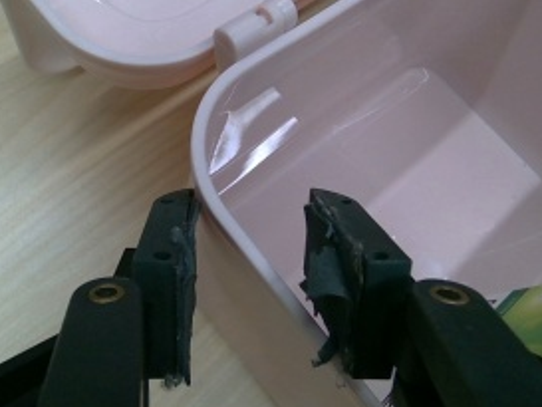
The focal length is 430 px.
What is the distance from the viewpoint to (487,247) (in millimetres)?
257

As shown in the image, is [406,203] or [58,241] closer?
[58,241]

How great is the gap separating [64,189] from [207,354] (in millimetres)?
106

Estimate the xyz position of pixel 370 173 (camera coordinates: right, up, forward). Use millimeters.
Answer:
(55, 17, 251)

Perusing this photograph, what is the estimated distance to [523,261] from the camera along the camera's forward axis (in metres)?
0.260

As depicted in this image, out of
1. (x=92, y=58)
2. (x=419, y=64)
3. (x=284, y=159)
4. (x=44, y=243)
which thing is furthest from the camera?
(x=419, y=64)

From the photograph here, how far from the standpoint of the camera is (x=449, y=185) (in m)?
0.263

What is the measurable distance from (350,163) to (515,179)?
0.105m

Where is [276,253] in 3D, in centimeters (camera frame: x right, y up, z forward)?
(0.2, -2.5, 22.1)

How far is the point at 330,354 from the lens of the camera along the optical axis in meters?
0.085

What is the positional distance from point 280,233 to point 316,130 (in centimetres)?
6.3

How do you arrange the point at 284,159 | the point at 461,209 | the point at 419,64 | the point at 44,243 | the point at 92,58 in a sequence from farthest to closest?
1. the point at 419,64
2. the point at 461,209
3. the point at 284,159
4. the point at 44,243
5. the point at 92,58

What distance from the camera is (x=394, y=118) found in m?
0.268

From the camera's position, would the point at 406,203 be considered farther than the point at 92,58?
Yes

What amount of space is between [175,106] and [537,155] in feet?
0.709

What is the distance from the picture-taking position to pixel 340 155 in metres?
0.249

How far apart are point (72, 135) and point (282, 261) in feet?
0.412

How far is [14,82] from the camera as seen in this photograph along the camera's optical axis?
211 millimetres

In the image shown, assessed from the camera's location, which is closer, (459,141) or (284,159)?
(284,159)

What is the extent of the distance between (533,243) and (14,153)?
0.943 feet

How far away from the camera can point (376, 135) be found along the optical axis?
260mm

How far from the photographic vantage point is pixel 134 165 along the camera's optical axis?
0.706 ft

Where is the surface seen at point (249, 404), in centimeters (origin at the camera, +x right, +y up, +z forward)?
(-1.0, -9.1, 19.6)
